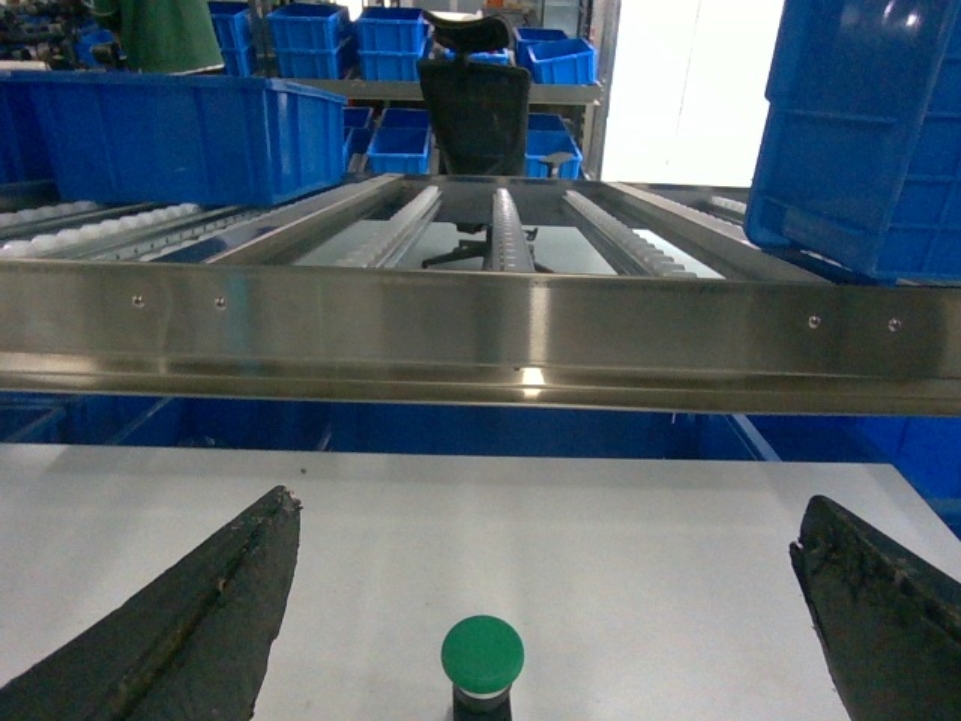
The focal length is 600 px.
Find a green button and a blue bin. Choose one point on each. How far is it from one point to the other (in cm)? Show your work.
Green button: pixel (482, 652), depth ≈ 26.9 cm
Blue bin: pixel (188, 149), depth ≈ 84.8 cm
Gap across the image ≈ 61.5 cm
Depth gap = 84.8 − 26.9 = 57.9 cm
Total distance = √(gap across the image² + depth gap²) = √(61.5² + 57.9²) = 84.5 cm
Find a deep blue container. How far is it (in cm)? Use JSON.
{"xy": [859, 161], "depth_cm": 41.7}
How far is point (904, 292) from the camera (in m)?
0.366
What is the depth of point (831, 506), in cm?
9.3
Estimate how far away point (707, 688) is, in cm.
33.7
